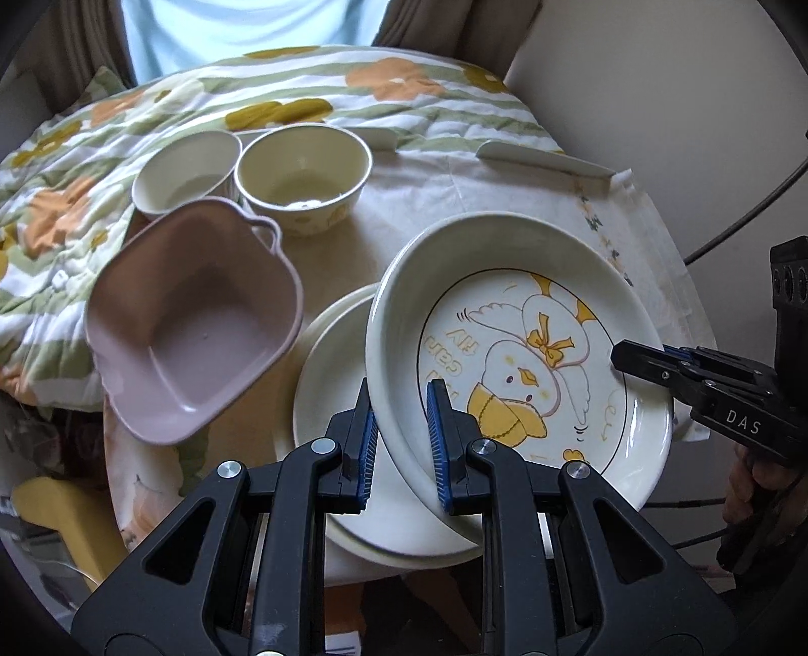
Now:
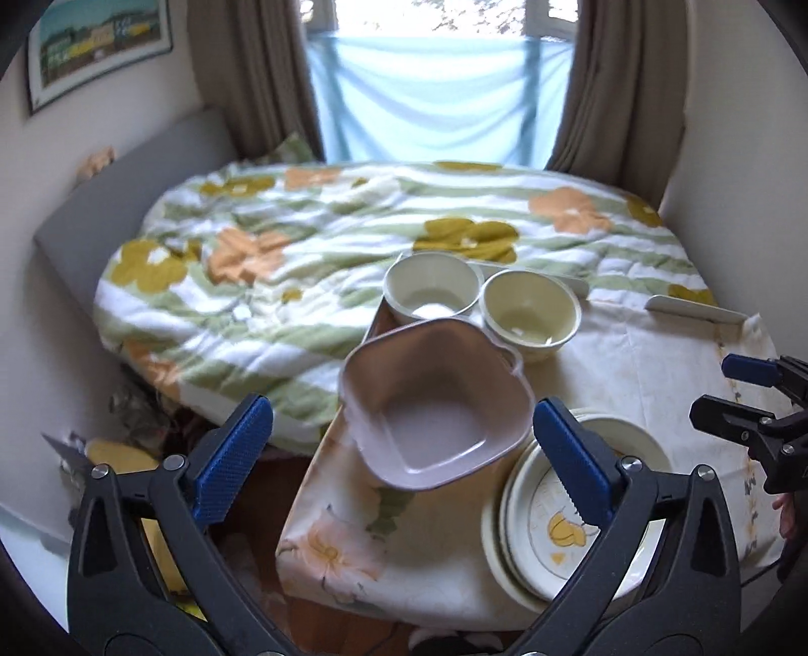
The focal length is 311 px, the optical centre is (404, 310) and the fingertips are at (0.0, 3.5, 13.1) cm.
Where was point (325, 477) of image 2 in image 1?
[123, 444]
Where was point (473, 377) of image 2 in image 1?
[238, 267]
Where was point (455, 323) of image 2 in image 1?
[203, 206]
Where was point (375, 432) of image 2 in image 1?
[144, 372]
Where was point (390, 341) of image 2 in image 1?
[133, 252]
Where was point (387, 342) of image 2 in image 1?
[130, 255]
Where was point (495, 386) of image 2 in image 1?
[259, 272]
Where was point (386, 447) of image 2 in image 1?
[160, 387]
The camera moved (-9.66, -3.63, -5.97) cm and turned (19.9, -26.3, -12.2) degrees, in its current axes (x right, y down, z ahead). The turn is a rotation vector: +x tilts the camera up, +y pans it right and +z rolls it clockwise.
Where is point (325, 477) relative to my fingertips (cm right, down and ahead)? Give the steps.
In image 1: (123, 444)
Lens distortion: too large to triangulate
Depth by eye ≈ 27.2 cm
Right of the camera ≈ -7.9 cm
Down from the camera ≈ 16.8 cm
From the fingertips = (right, down, depth) - fingertips = (-7.9, 16.8, 27.2) - (0.0, 3.5, 13.1) = (-7.9, 13.3, 14.1) cm
Between the fingers? no
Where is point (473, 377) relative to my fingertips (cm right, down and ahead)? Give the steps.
In image 1: (238, 267)
Lens distortion: too large to triangulate
Depth by eye ≈ 33.8 cm
Right of the camera ≈ 7.8 cm
Down from the camera ≈ 7.6 cm
From the fingertips = (right, down, depth) - fingertips = (7.8, 7.6, 33.8) - (0.0, 3.5, 13.1) = (7.8, 4.1, 20.7) cm
Between the fingers? no
